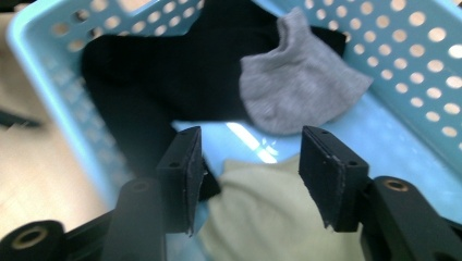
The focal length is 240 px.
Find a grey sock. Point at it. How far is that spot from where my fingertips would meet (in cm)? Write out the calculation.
Where the fingertips would meet: at (249, 144), depth ≈ 11.2 cm
Grey sock: at (299, 91), depth ≈ 17.4 cm
Forward = object depth - fingertip depth = 17.4 - 11.2 = 6.2 cm
Right of the fingertips ≈ 4.1 cm
Down from the fingertips ≈ -3.5 cm
Distance = sqrt(forward^2 + right^2 + down^2) = sqrt(6.2^2 + 4.1^2 + (-3.5)^2) = 8.2 cm
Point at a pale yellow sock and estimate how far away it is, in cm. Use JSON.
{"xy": [262, 218], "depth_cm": 16.9}
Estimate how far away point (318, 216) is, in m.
0.165
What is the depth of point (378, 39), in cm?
17.4
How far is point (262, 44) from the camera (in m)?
0.200
